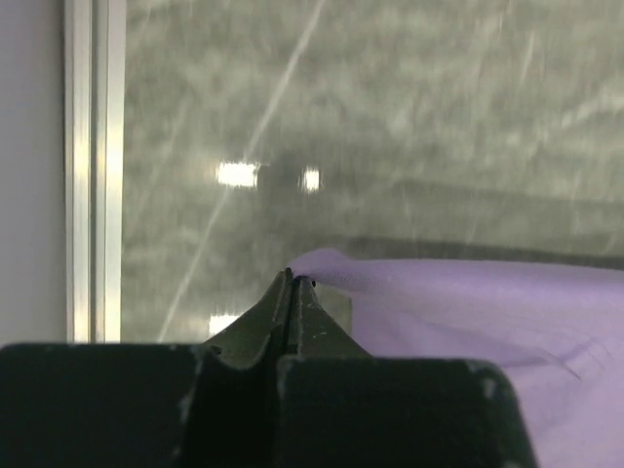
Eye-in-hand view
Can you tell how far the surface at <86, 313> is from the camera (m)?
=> Seen from the camera, the surface at <86, 313> lies at a depth of 0.221m.
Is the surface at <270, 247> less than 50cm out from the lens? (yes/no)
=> Yes.
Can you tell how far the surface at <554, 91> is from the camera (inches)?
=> Along the camera's viewing axis, the surface at <554, 91> is 8.9in out.
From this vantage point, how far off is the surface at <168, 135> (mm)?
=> The distance between the lens and the surface at <168, 135> is 212mm.
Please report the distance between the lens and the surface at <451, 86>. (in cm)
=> The range from the camera to the surface at <451, 86> is 22.1cm.
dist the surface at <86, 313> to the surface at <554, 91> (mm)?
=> The segment joining the surface at <86, 313> and the surface at <554, 91> has a length of 308mm.
